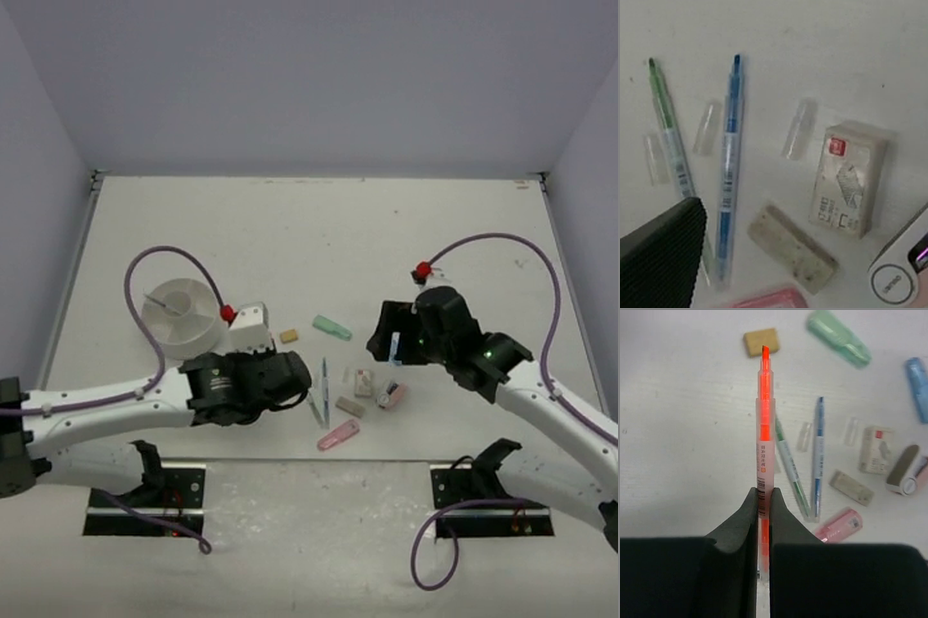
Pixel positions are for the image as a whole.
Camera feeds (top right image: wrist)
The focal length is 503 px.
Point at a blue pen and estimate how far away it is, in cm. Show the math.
Pixel: (728, 160)
Edges: (720, 287), (739, 54)
Size in the image = √((739 − 720)² + (287 − 54)²) = 234 px
True size ≈ 14.4 cm
Distance from the camera = focal length × true size / size in the image = 503 × 14.4 / 234 = 31.0 cm
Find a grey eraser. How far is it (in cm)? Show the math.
Pixel: (792, 248)
Edges: (756, 215), (827, 281)
Size in the image = √((827 − 756)² + (281 − 215)²) = 97 px
True size ≈ 5.4 cm
Distance from the camera = focal length × true size / size in the image = 503 × 5.4 / 97 = 28.0 cm
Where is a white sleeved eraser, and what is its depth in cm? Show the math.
Pixel: (848, 180)
Edges: (837, 230), (859, 124)
Size in the image = √((859 − 837)² + (230 − 124)²) = 108 px
True size ≈ 5.7 cm
Distance from the camera = focal length × true size / size in the image = 503 × 5.7 / 108 = 26.5 cm
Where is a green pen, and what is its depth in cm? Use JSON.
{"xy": [672, 142], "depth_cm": 30.9}
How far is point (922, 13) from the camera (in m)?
0.248
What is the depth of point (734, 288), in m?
0.311
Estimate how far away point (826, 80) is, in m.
0.271
